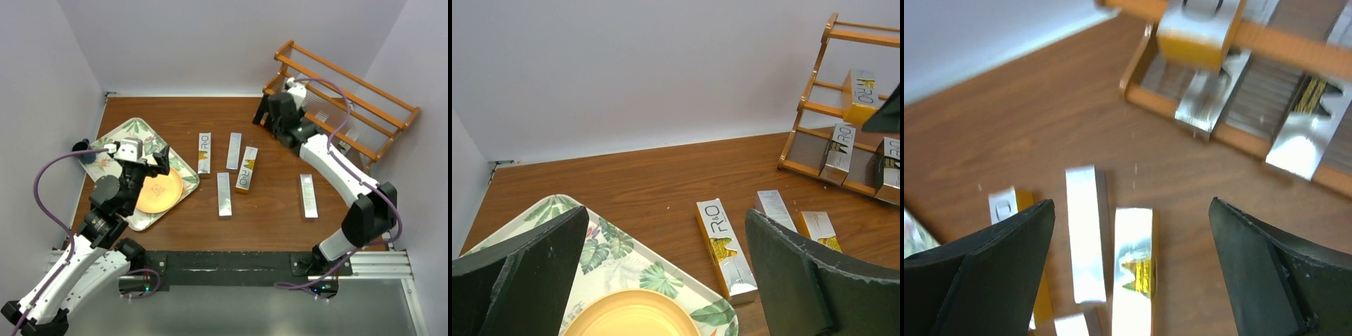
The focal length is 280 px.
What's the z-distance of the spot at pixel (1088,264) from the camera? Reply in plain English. The depth is 34.8 cm.
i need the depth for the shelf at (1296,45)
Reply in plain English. Around 20.0 cm.
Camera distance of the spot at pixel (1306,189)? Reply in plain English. 32.7 cm.
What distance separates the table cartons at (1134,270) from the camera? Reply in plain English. Around 33.0 cm.
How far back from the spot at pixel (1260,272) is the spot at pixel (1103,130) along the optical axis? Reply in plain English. Depth difference is 31.9 cm.
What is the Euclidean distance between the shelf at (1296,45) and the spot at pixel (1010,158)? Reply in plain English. Roughly 41.2 cm.
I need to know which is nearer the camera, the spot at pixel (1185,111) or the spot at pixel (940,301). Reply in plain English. The nearer one is the spot at pixel (940,301).
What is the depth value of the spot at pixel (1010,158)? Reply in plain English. I'd say 44.7 cm.
